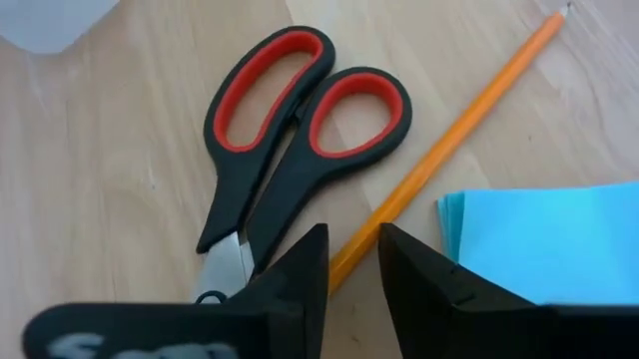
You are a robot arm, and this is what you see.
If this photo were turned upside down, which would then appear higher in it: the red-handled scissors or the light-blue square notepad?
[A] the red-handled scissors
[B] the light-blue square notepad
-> [B]
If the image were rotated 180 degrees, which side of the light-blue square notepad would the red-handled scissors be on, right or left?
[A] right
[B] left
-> [A]
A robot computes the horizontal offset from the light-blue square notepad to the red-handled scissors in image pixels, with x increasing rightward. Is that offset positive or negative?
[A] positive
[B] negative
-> [B]
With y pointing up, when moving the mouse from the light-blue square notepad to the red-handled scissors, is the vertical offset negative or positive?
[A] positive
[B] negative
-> [A]
